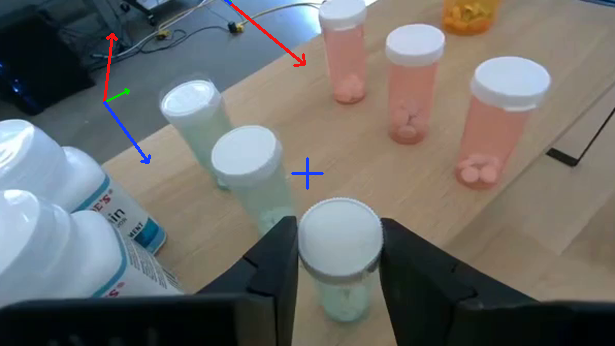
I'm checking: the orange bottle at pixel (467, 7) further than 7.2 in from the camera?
Yes.
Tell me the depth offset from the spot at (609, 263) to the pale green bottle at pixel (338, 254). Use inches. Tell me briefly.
Around -6.9 in, I think.
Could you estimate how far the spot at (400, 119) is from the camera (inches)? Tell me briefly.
7.3 in from the camera.
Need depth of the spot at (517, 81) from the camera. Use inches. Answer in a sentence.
I'd estimate 5.0 in.
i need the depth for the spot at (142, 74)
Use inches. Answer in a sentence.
That's 88.5 in.
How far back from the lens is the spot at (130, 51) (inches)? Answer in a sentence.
The camera is 97.7 in from the spot at (130, 51).
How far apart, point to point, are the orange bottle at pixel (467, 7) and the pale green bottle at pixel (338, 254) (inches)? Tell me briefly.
About 9.1 in, straight-line.
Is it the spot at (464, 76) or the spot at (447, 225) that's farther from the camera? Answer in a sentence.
The spot at (464, 76) is the more distant one.
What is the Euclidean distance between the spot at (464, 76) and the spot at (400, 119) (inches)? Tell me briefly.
Looks like 3.0 in.
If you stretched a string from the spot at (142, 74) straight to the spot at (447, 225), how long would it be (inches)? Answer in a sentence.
My estimate is 98.0 in.
